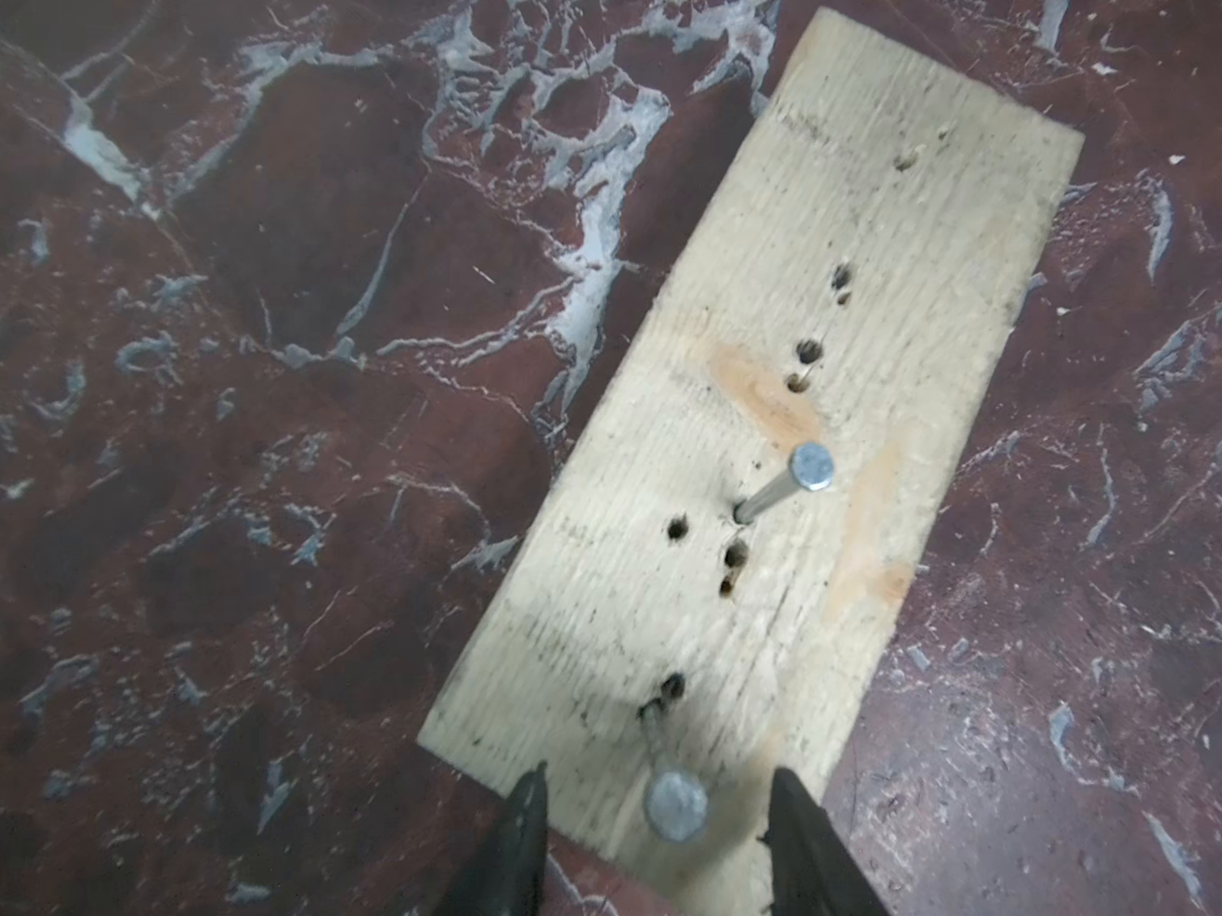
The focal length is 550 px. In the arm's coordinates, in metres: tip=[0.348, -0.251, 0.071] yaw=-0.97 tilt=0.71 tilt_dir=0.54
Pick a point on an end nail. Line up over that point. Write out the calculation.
End nail: pixel (676, 807)
Spot straight below the gripper: (656, 792)
Offset right in the image ≈ 0.000 m
Offset up in the image ≈ 0.006 m (measured in the arm's xy plane; from this camera angle, the point appears below the landing spot)
Image right, in the arm's axes = (cos(yaw), sin(yaw)) = (cos(-0.97), sin(-0.97)) = (0.565, -0.825)
Image up, in the arm's axes = (-sin(yaw), cos(yaw)) = (0.825, 0.565)
Move = offset right × image right + offset up × image up = 0.000 × (0.565, -0.825) + 0.006 × (0.825, 0.565) = (0.005, 0.003) m
New position = tip + move = (0.348, -0.251) + (0.005, 0.003) = (0.353, -0.248) m
Length of the move = √(0.005² + 0.003²) = 0.006 m
Lined up already (within 0.02 m)? 0.006 < 0.02, so yes
